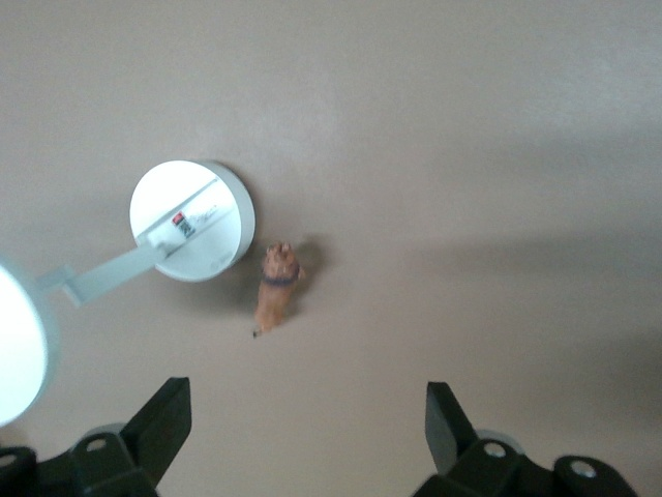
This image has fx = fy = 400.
Question: What's nearer the camera in this picture, pixel (379, 149) or pixel (39, 442)?
Answer: pixel (379, 149)

Question: Estimate the distance between the camera and pixel (197, 87).
Answer: approximately 38.6 centimetres

Question: Depth estimate for pixel (235, 436), please.
Answer: approximately 48.6 centimetres

Question: the depth at pixel (593, 245)?
Answer: approximately 35.9 centimetres

Question: between pixel (459, 27) and pixel (244, 339) which is further from camera
Answer: pixel (244, 339)

